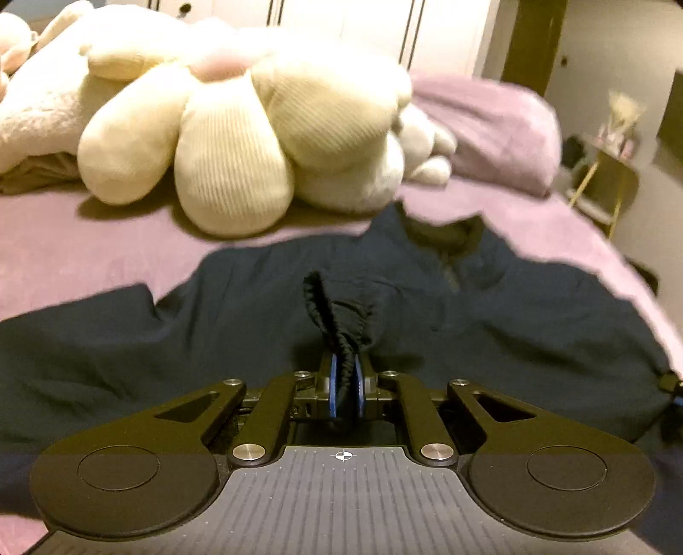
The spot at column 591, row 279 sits thirty-three centimetres from the camera.
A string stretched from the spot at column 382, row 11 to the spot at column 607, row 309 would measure one hundred eighty-nine centimetres.
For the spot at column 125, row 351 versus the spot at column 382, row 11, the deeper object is the spot at column 382, row 11.
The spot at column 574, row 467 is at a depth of four centimetres.
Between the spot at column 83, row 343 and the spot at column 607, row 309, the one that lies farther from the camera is the spot at column 607, row 309.
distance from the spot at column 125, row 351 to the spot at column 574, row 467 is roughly twenty-two centimetres
